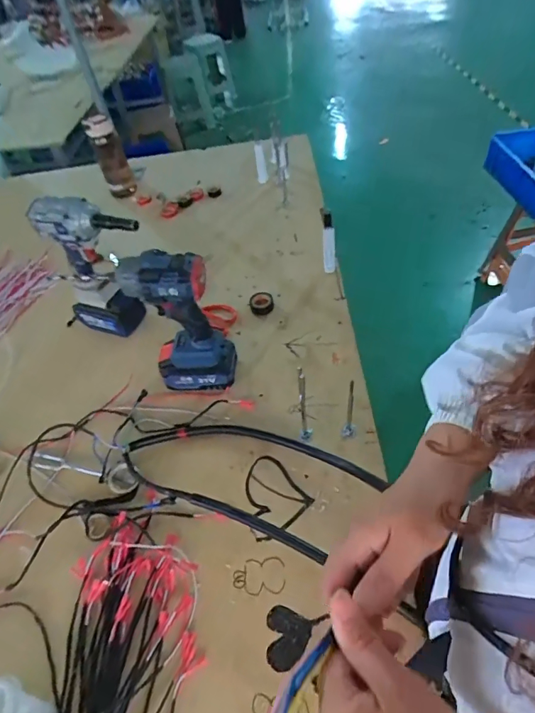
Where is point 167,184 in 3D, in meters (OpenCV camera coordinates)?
(-0.313, -0.541, 1.390)

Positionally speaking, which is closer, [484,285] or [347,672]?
[347,672]

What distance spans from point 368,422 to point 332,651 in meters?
0.463

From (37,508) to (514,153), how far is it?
1675mm

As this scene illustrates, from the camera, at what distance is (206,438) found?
692 mm

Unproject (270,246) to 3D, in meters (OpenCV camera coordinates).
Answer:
(0.007, -0.249, 0.997)

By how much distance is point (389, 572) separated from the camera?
26.5 cm

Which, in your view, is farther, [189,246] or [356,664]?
[189,246]

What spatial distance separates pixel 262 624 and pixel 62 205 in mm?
662

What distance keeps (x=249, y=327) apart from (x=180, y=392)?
191mm

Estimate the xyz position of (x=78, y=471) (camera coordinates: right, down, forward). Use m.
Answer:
(-0.287, 0.175, 0.672)

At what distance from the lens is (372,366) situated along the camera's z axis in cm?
220.7

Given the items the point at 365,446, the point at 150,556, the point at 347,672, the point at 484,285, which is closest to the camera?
the point at 347,672

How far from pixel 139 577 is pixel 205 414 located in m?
0.251

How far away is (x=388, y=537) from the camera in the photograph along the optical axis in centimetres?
28.0

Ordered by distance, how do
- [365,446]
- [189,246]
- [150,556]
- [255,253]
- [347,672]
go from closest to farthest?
[347,672] → [150,556] → [365,446] → [255,253] → [189,246]

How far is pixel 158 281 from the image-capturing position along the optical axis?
58.8 centimetres

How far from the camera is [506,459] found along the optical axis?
0.761ft

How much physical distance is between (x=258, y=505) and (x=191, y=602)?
5.70 inches

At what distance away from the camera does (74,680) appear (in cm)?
49.5

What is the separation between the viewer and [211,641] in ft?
1.693

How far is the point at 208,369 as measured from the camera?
28.10 inches

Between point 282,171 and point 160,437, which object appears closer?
point 160,437
